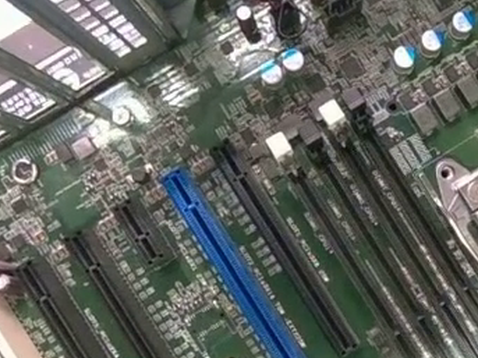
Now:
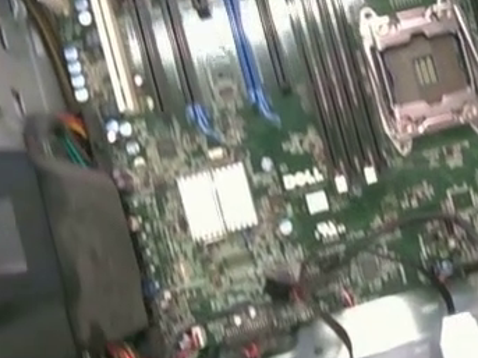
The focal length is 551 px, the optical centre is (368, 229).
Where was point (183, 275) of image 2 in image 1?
out of view
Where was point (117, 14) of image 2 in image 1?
[17, 313]
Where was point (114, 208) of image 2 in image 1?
out of view
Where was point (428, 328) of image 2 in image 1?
out of view
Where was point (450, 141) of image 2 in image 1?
out of view
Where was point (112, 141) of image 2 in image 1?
out of view
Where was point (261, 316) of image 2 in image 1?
out of view
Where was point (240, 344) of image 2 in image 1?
out of view
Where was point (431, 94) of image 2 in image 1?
out of view
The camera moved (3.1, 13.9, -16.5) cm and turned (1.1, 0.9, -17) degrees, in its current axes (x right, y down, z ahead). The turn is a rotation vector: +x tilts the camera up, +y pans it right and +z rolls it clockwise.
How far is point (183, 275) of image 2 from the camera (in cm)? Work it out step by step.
In image 1: out of view, so can't triangulate
Depth: about 36.4 cm
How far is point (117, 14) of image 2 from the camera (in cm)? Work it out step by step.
In image 1: (17, 313)
Lens distortion: small
With the camera's turn undone = (17, 313) rotated by (-1.1, -0.9, 17) degrees = (-7, 216)
Shift in y = 216 - 14 = 202 px
Pixels from centre = 216 - 229 = -13 px
Depth = (focal length * move down - pixels from centre * move ahead) / shift = (551 * 13.9 - (-13) * (-16.5)) / 202 = (7658.9 - 214.5) / 202 = 7444.4 / 202 = 36.9 cm
